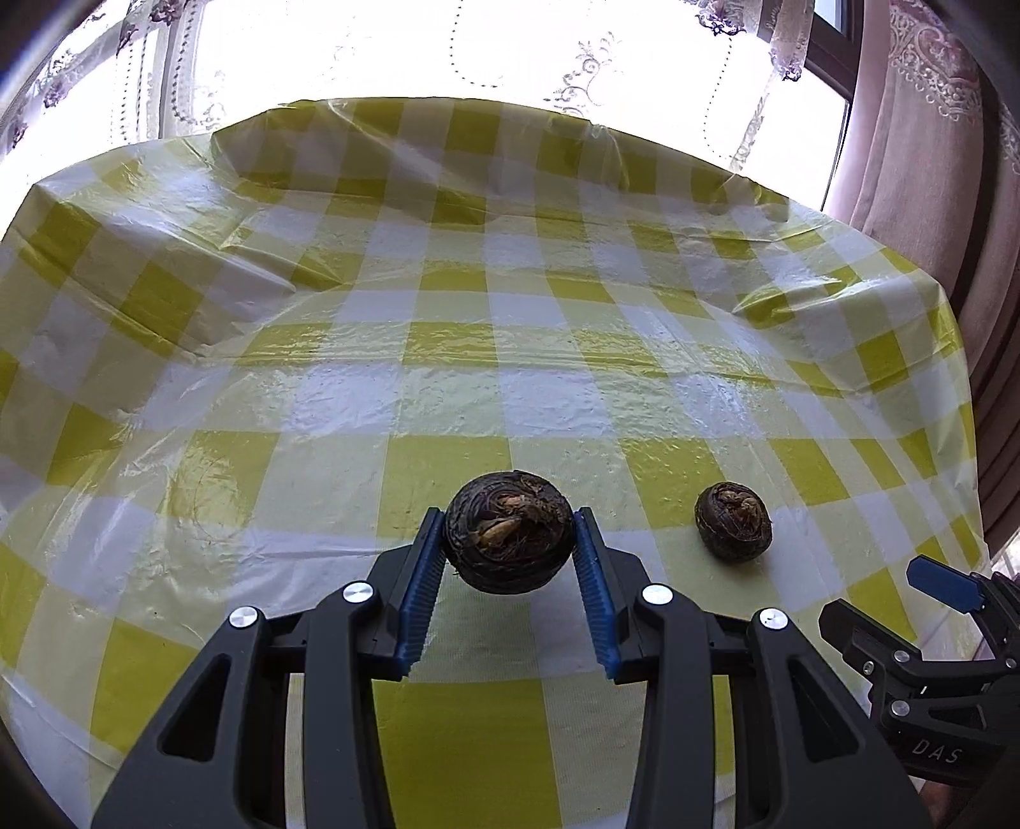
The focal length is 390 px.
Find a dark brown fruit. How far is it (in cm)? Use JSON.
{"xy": [508, 528], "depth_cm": 10.3}
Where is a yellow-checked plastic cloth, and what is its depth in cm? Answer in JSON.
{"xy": [271, 335], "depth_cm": 23.0}
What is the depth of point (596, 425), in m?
0.20
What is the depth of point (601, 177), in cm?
41.5
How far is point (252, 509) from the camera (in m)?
0.14
